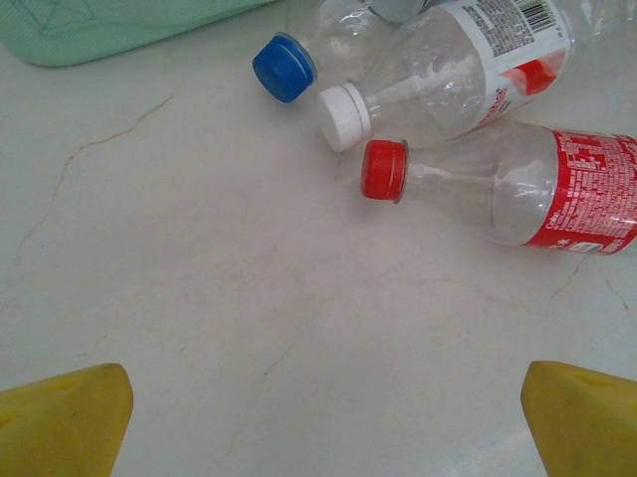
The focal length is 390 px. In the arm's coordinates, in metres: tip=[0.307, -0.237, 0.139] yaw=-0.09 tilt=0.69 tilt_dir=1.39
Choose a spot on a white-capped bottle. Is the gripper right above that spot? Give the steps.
White-capped bottle: at (458, 75)
Where the gripper would land: (308, 354)
Error right in the picture ~ 0.070 m
Error up in the picture ~ 0.131 m
Picture right, in the arm's axes = (cos(yaw), sin(yaw)) = (cos(-0.09), sin(-0.09)) = (0.996, -0.090)
Picture up, in the arm's axes = (-sin(yaw), cos(yaw)) = (0.090, 0.996)
Move = error right * picture right + error up * picture up = 0.070 * (0.996, -0.090) + 0.131 * (0.090, 0.996) = (0.082, 0.124) m
Target = tip + move = (0.307, -0.237) + (0.082, 0.124) = (0.389, -0.113) m
Distance to move = sqrt(0.082**2 + 0.124**2) = 0.149 m
Lined up (within 0.02 m)? 0.149 >= 0.02, so no
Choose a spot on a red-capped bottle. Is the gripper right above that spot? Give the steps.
Red-capped bottle: at (537, 189)
Where the gripper would land: (308, 354)
Error right in the picture ~ 0.102 m
Error up in the picture ~ 0.073 m
Picture right, in the arm's axes = (cos(yaw), sin(yaw)) = (cos(-0.09), sin(-0.09)) = (0.996, -0.090)
Picture up, in the arm's axes = (-sin(yaw), cos(yaw)) = (0.090, 0.996)
Move = error right * picture right + error up * picture up = 0.102 * (0.996, -0.090) + 0.073 * (0.090, 0.996) = (0.108, 0.064) m
Target = tip + move = (0.307, -0.237) + (0.108, 0.064) = (0.415, -0.173) m
Distance to move = sqrt(0.108**2 + 0.064**2) = 0.126 m
Lined up (within 0.02 m)? 0.126 >= 0.02, so no
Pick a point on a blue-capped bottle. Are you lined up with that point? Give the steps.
Blue-capped bottle: at (328, 50)
Where the gripper would land: (308, 354)
Error right in the picture ~ 0.012 m
Error up in the picture ~ 0.171 m
Picture right, in the arm's axes = (cos(yaw), sin(yaw)) = (cos(-0.09), sin(-0.09)) = (0.996, -0.090)
Picture up, in the arm's axes = (-sin(yaw), cos(yaw)) = (0.090, 0.996)
Move = error right * picture right + error up * picture up = 0.012 * (0.996, -0.090) + 0.171 * (0.090, 0.996) = (0.027, 0.169) m
Target = tip + move = (0.307, -0.237) + (0.027, 0.169) = (0.334, -0.068) m
Distance to move = sqrt(0.027**2 + 0.169**2) = 0.171 m
Lined up (within 0.02 m)? 0.171 >= 0.02, so no
